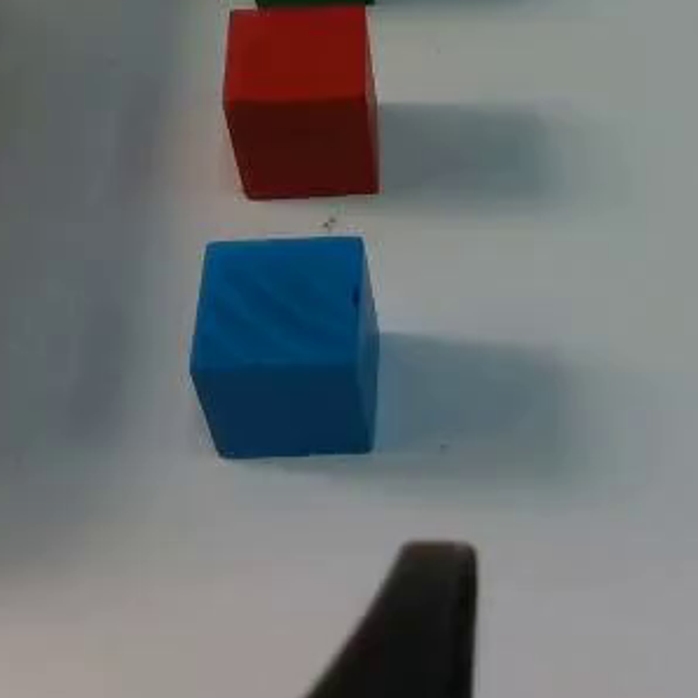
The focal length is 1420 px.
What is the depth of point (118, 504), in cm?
44.2
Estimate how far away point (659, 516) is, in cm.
43.6
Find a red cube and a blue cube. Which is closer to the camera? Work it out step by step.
Red cube: at (300, 99), depth ~ 49.1 cm
Blue cube: at (286, 345), depth ~ 41.8 cm
Compare the depths: 41.8 < 49.1
Closer to the camera: blue cube
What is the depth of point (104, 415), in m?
0.464
